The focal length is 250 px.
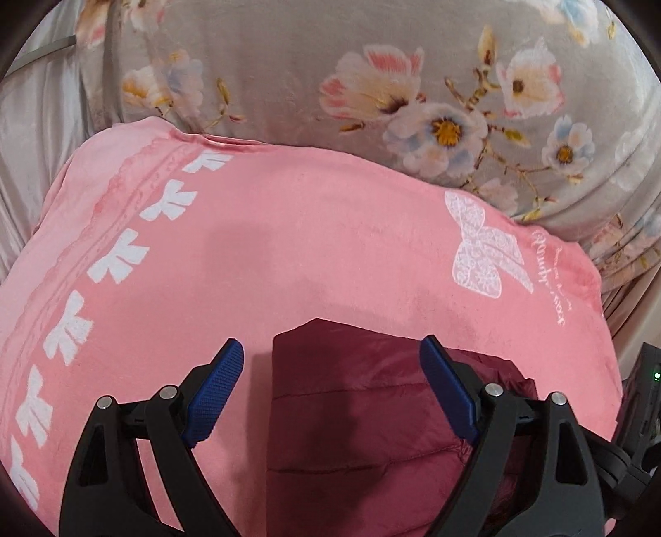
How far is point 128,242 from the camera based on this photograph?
32.7 centimetres

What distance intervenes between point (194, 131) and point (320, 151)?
0.336 m

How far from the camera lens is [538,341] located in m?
0.315

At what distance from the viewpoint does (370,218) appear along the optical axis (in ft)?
1.383

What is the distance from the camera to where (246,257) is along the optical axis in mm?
353

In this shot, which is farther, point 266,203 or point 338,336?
point 266,203

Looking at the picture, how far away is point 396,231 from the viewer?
413mm

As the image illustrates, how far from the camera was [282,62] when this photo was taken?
34.3cm

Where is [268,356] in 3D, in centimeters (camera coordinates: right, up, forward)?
(-6.8, -9.8, 26.5)

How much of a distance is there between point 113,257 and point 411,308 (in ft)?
1.536

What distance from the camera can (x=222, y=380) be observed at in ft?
0.286

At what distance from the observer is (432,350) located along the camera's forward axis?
97 mm

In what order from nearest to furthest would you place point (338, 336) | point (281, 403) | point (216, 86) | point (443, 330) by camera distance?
point (281, 403) → point (338, 336) → point (443, 330) → point (216, 86)

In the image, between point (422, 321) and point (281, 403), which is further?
point (422, 321)

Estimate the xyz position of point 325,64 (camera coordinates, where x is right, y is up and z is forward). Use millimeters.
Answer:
(-7, 355, 339)

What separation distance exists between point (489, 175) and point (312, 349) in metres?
0.551

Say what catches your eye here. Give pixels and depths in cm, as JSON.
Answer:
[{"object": "grey floral bedsheet", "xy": [288, 74], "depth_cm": 36.5}, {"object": "pink blanket", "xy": [288, 231], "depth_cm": 39.3}]

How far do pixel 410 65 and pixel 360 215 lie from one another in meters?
0.291
